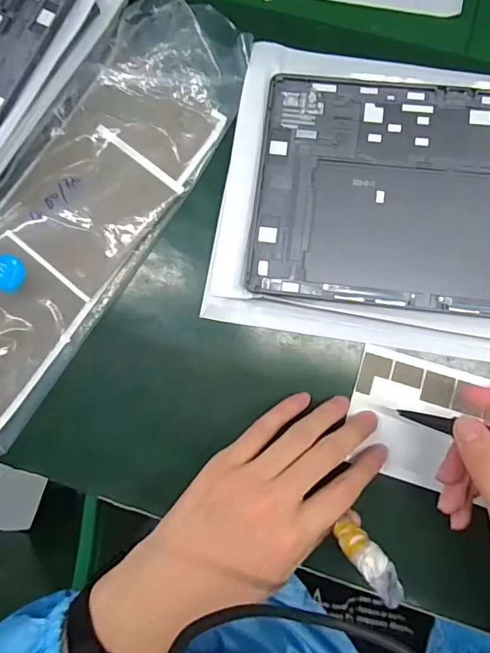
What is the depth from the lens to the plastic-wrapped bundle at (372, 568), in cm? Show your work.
Edges: (337, 520), (402, 602)
Physical span across the view ≈ 5.8 cm
Apparent span = sqrt((402 - 337)^2 + (602 - 520)^2) = 105 px
Focal length ≈ 490 px
Depth = focal length * physical span / apparent span = 490 * 5.8 / 105 = 27.1 cm
